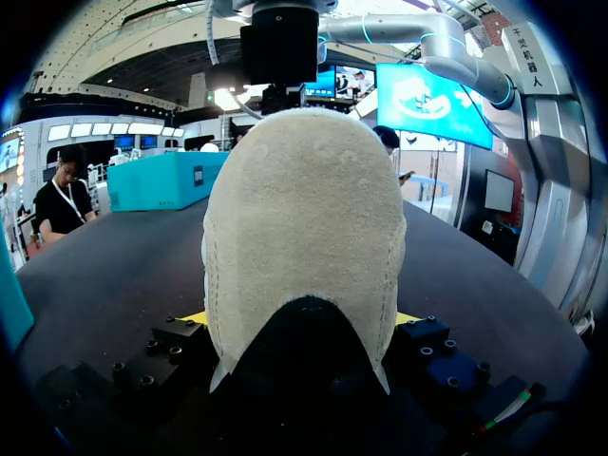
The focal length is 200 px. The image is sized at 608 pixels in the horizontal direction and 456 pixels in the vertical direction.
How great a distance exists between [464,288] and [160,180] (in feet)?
1.959

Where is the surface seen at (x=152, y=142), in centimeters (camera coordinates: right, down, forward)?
(-451.5, -273.5, 435.5)

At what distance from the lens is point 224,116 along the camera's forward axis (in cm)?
470.5

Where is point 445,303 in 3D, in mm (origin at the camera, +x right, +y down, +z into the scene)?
(138, 68, 149)

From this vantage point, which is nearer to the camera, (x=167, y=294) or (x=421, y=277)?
(x=167, y=294)

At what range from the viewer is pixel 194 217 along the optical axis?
0.369 metres

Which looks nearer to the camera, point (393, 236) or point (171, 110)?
point (393, 236)

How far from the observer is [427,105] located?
1132 mm

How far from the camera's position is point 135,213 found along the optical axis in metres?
0.389

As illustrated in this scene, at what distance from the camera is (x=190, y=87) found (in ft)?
13.739

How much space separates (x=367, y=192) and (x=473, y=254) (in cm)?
33.1

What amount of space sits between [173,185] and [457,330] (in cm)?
54.5

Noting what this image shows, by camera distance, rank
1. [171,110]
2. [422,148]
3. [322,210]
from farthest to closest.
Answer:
[171,110], [422,148], [322,210]

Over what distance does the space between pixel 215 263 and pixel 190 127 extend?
6.634 m

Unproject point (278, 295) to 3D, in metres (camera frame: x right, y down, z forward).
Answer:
(-0.007, 0.019, 0.057)

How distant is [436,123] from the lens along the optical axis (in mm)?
1152

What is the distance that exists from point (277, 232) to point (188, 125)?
669.3 cm

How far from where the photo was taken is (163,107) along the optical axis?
13.965ft

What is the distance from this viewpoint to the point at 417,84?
1.090 m

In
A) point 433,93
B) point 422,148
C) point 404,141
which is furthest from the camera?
point 404,141

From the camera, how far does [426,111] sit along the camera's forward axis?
3.814ft

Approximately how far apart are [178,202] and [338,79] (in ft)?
18.445
